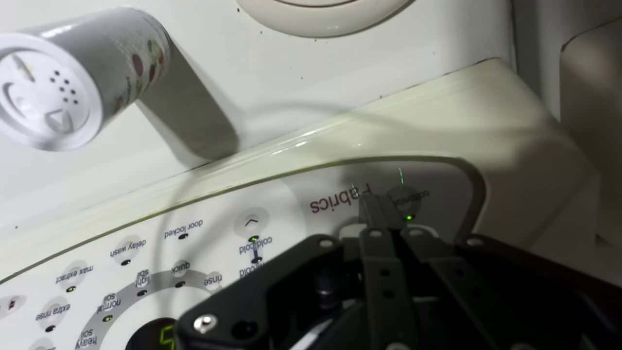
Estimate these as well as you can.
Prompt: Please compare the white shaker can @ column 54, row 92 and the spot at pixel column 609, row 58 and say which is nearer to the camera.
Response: The white shaker can @ column 54, row 92.

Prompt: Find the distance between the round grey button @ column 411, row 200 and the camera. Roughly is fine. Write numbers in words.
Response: Eighteen centimetres.

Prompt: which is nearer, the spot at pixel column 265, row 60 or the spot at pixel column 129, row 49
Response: The spot at pixel column 129, row 49.

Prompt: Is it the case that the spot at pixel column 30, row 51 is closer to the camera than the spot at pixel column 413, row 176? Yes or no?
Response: Yes.

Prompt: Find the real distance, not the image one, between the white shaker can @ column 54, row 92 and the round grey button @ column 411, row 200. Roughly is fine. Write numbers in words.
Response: Fifteen centimetres.

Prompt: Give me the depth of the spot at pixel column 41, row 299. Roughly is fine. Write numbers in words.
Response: Twenty centimetres.

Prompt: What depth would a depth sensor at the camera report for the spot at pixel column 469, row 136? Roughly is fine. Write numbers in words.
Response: Nineteen centimetres.

